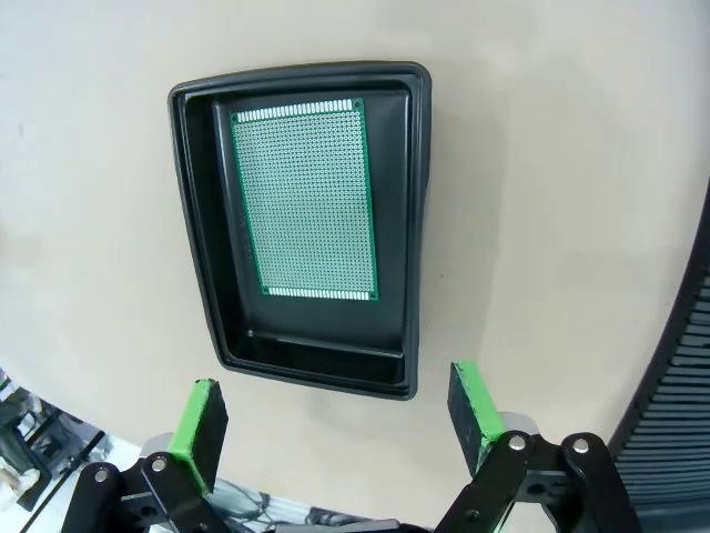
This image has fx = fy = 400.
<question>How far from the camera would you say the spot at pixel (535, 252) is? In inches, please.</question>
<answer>The camera is 8.2 in from the spot at pixel (535, 252).</answer>
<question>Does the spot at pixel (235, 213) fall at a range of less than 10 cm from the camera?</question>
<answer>No</answer>
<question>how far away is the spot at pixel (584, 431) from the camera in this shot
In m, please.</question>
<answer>0.255 m, roughly.</answer>
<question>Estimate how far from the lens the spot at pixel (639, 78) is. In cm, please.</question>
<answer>15.1 cm, roughly.</answer>
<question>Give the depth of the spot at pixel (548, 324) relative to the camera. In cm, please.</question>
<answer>Around 22.6 cm.</answer>
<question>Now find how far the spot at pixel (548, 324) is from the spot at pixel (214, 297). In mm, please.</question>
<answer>Roughly 210 mm.</answer>
